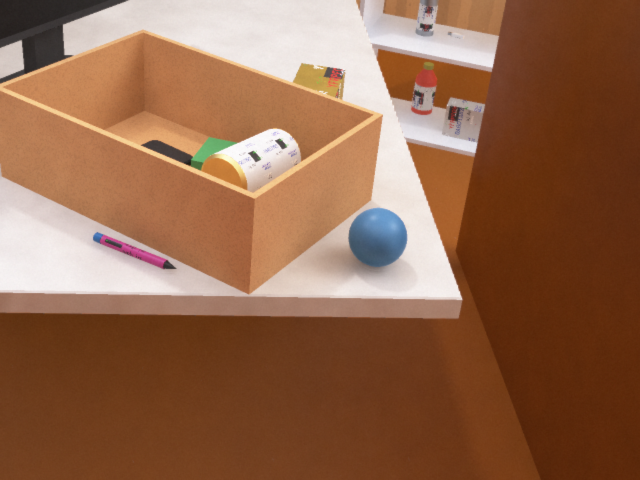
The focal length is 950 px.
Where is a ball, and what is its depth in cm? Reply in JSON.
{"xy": [377, 237], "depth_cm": 103.5}
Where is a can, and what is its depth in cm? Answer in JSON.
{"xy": [255, 160], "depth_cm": 108.6}
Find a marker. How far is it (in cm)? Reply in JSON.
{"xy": [132, 251], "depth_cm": 104.5}
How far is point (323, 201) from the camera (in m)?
1.084
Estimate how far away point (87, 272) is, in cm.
102.0
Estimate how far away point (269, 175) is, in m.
1.104
